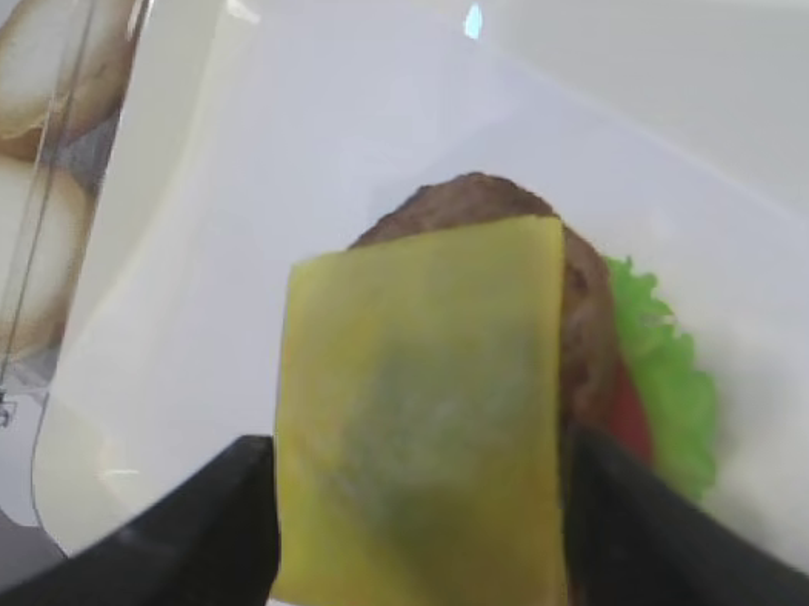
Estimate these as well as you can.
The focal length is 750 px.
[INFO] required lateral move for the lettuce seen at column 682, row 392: right
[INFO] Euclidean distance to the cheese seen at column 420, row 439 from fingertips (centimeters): 4.3
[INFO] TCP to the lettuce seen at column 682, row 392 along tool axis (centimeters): 3.4
